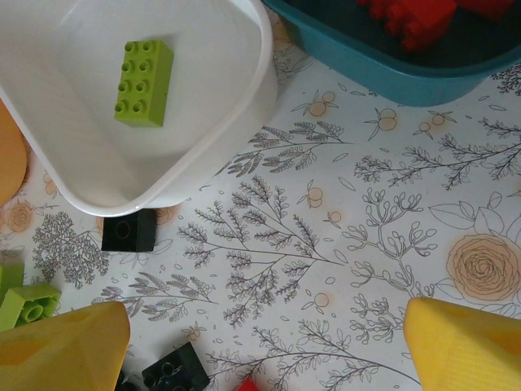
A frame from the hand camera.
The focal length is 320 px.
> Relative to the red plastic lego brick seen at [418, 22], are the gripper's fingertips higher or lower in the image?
lower
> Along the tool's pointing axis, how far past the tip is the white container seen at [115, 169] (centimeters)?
approx. 16.5 centimeters
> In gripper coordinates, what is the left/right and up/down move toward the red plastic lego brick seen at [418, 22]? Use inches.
3.5 inches to the right, then 3.4 inches up
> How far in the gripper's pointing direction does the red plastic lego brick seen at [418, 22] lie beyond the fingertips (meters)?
approx. 0.134 meters
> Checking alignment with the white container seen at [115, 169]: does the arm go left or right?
left
